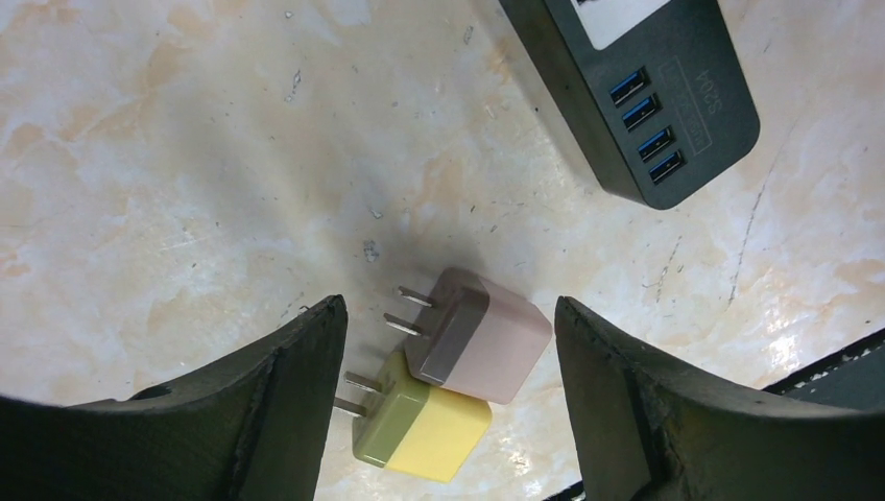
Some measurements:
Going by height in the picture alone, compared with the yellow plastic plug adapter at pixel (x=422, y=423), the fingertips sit higher.
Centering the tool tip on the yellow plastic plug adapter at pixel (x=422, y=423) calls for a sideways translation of 1.1 centimeters to the left.
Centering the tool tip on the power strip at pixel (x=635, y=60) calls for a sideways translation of 5.7 centimeters to the right.
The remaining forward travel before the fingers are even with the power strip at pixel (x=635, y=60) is 5.3 centimeters.
